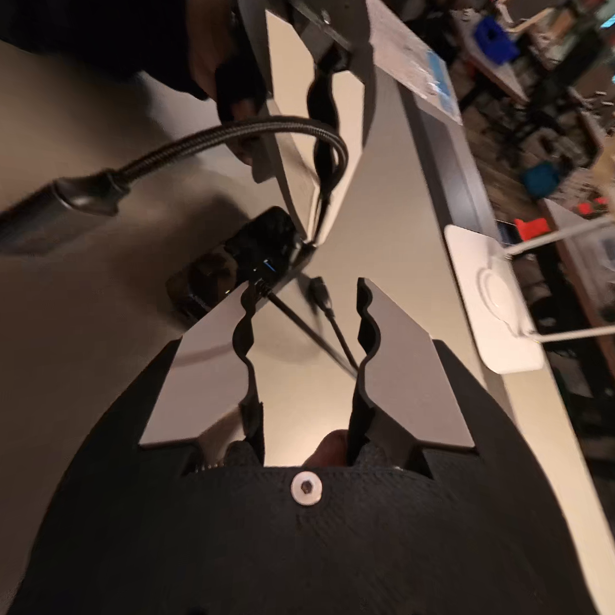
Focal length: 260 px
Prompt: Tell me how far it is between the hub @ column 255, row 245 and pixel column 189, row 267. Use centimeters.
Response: 4.7

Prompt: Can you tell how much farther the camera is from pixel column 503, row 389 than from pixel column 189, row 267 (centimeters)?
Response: 17.9

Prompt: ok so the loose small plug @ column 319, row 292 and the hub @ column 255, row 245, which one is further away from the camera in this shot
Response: loose small plug

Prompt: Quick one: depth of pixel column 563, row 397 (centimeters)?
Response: 164.2

